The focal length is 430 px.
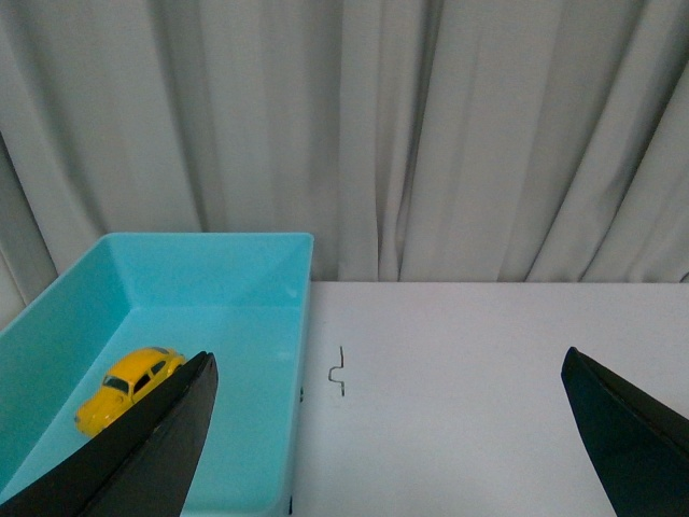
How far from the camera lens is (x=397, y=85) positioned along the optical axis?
421mm

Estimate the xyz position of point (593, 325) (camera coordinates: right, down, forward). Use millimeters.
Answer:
(301, 74, 515)

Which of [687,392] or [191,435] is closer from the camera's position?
[191,435]

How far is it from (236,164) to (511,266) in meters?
0.36

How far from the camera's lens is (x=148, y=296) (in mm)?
497

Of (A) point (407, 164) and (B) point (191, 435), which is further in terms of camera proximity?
(A) point (407, 164)

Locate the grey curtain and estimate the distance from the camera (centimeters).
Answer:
(431, 129), 43.5 centimeters

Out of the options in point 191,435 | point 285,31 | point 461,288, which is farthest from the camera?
point 461,288

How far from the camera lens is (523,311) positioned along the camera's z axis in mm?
535

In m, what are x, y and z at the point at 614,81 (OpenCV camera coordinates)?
(0.273, -0.185, 0.430)

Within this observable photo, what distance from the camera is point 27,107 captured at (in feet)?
1.38

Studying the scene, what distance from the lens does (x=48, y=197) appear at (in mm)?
471

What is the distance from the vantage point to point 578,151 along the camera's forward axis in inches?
18.60

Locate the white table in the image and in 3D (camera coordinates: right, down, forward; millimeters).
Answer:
[464, 388], at (121, 124, 432)

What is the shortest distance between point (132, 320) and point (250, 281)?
154 millimetres

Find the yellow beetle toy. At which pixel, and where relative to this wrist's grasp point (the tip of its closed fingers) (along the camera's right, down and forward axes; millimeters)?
[128,386], offset (-190, 81, 258)

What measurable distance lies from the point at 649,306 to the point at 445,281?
10.46 inches

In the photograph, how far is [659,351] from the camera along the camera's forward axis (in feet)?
1.57

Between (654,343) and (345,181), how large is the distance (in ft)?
1.31

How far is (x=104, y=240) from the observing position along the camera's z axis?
460mm
